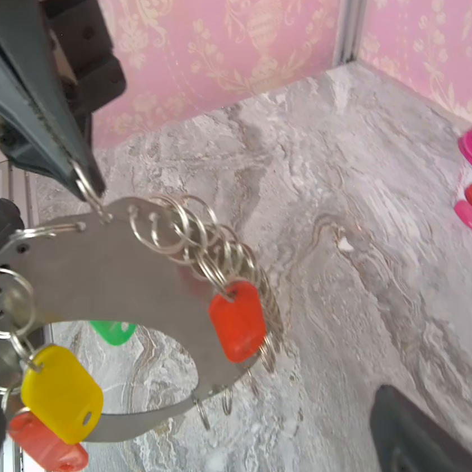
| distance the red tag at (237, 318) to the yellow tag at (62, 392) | 2.7 inches |
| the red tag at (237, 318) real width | 0.8 inches |
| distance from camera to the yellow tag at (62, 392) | 5.3 inches |
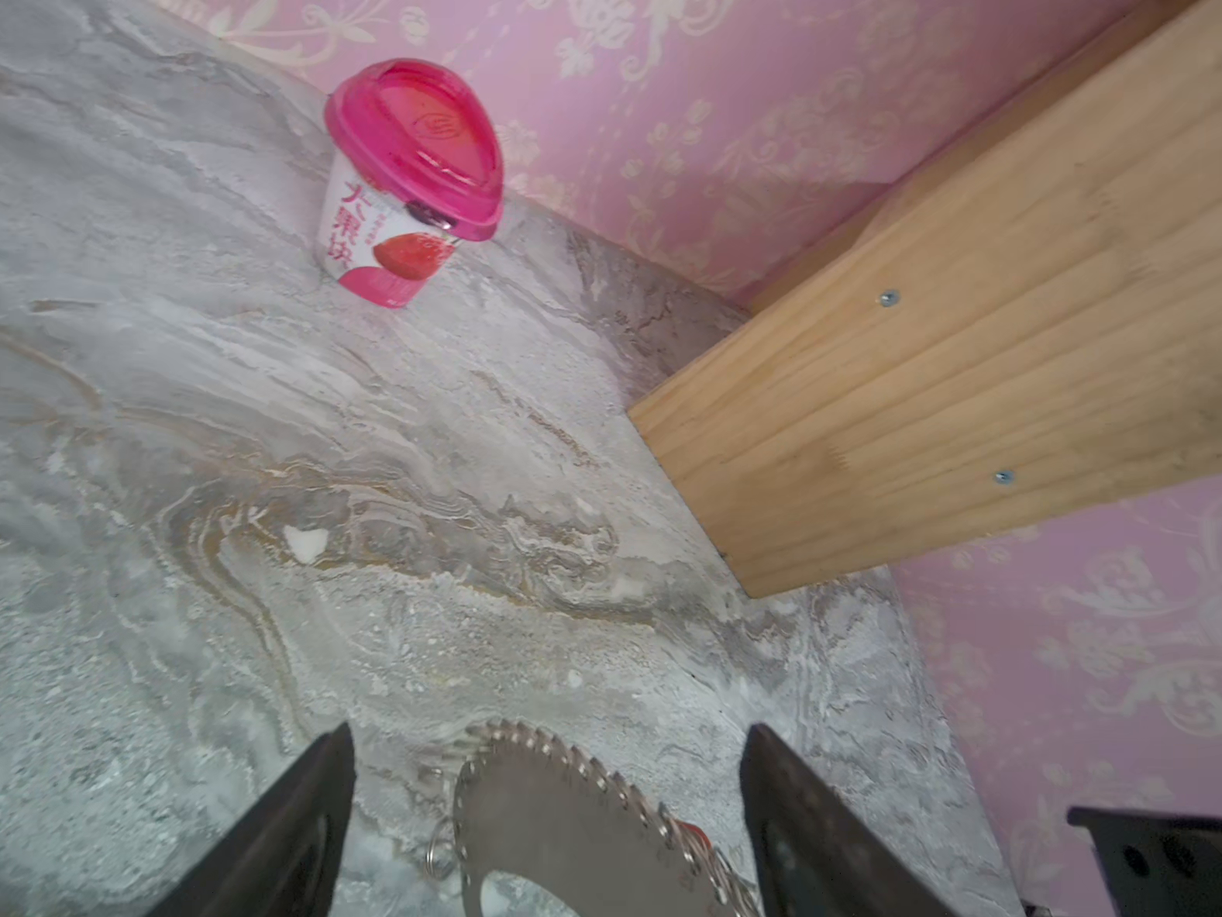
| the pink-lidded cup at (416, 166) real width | 3.6 inches |
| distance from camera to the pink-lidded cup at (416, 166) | 10.1 inches |
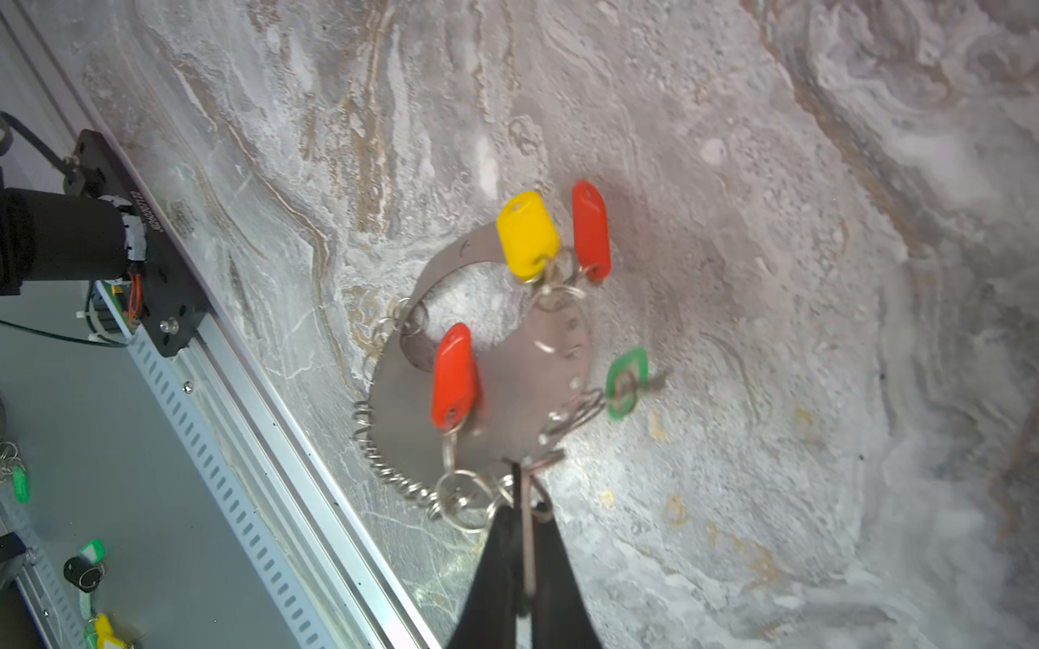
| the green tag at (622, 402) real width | 0.8 inches |
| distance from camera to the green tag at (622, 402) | 7.4 inches |
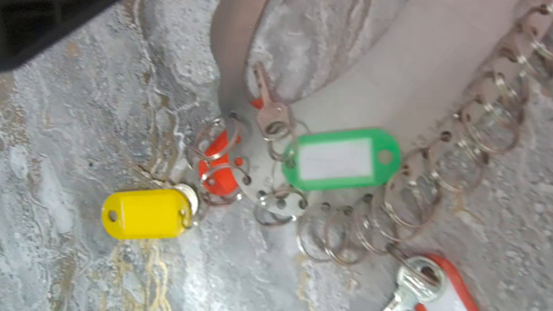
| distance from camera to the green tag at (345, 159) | 6.4 inches |
